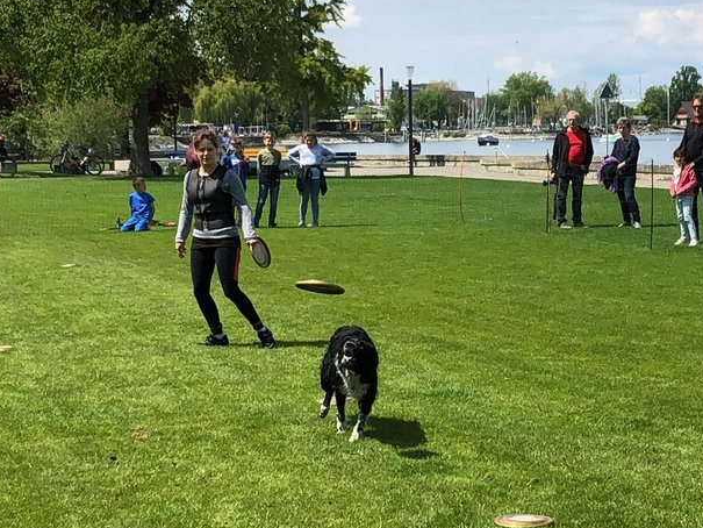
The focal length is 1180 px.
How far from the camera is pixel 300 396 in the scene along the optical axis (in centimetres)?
823

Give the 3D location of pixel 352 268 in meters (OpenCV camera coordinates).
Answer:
(0.02, 0.06, 16.15)

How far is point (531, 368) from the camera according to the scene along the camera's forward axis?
361 inches

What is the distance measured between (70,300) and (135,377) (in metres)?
4.13

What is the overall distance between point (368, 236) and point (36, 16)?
26.8m

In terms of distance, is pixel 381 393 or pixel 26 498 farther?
pixel 381 393

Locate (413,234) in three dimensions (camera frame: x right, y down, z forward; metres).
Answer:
(1.09, -0.52, 20.90)

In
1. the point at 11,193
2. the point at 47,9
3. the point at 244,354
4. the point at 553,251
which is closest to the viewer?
the point at 244,354

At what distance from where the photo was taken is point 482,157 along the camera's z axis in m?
60.0

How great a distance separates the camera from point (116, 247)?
19205 millimetres

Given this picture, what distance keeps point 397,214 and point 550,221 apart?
14.4ft

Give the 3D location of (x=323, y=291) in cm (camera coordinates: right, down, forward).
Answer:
(-31, 31, 1324)

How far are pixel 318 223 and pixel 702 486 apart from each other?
17579 mm

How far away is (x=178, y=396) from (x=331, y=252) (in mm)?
9901

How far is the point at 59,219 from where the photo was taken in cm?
2557

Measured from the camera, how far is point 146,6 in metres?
44.9

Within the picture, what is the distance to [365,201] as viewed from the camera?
30801 millimetres

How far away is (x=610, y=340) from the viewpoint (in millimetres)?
10371

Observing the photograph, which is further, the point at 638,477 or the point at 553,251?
the point at 553,251

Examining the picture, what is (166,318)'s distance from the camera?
1162 cm

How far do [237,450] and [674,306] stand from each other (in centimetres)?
679

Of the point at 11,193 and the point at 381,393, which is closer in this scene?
the point at 381,393

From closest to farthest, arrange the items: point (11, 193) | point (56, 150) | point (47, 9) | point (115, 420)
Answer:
point (115, 420)
point (11, 193)
point (47, 9)
point (56, 150)
